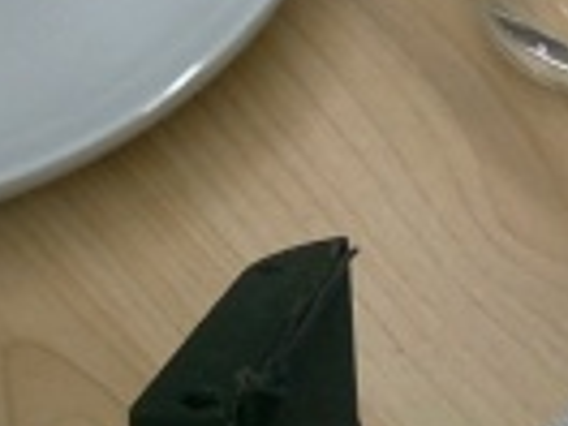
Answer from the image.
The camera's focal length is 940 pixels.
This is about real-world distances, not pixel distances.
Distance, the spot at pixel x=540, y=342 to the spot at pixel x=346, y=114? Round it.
7 cm
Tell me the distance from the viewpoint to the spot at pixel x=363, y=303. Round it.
20 cm
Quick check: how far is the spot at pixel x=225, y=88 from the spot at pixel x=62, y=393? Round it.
8 cm
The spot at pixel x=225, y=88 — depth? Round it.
23 cm
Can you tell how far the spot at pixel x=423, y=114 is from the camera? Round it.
22 cm
